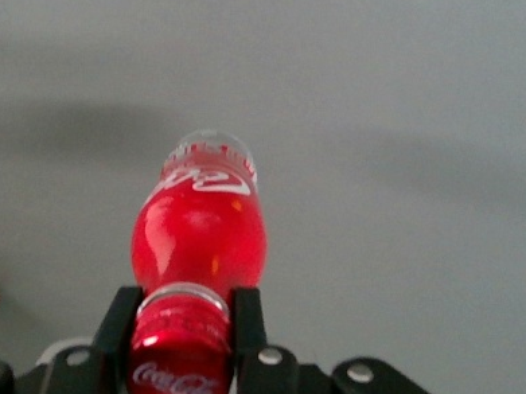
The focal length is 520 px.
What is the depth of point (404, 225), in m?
0.56
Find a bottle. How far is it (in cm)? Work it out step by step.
Pixel: (199, 235)
Edges: (135, 274), (258, 279)
Size in the image = sqrt((258 - 135)^2 + (279 - 274)^2) = 123 px
Actual size: about 4.1 cm
Depth = focal length * actual size / size in the image = 520 * 4.1 / 123 = 17.3 cm
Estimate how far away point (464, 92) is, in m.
0.50
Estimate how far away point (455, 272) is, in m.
0.57
